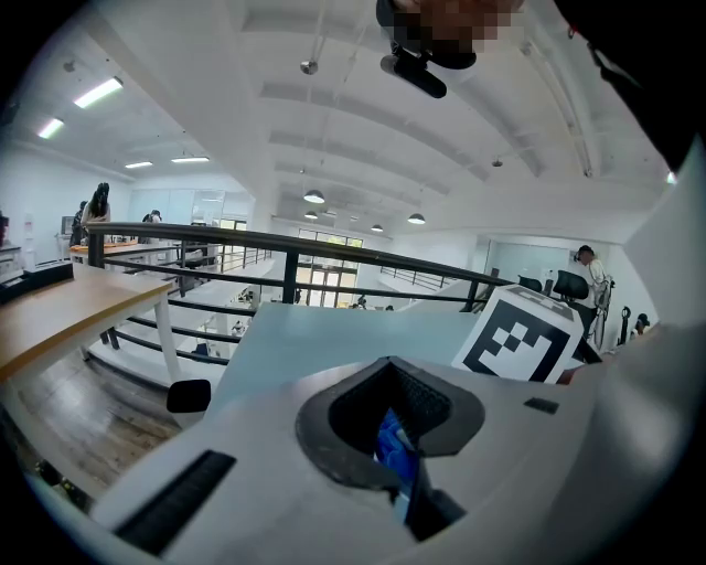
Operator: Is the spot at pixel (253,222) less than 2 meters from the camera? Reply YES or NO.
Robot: NO
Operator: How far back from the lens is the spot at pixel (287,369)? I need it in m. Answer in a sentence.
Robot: The distance between the lens and the spot at pixel (287,369) is 0.29 meters.
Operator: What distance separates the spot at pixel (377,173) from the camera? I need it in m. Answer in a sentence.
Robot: Along the camera's viewing axis, the spot at pixel (377,173) is 4.34 meters out.
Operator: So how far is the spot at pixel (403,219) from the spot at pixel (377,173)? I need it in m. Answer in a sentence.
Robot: The Euclidean distance from the spot at pixel (403,219) to the spot at pixel (377,173) measures 2.32 meters.
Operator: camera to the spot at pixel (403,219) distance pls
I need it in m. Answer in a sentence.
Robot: The spot at pixel (403,219) sits 6.15 meters from the camera.
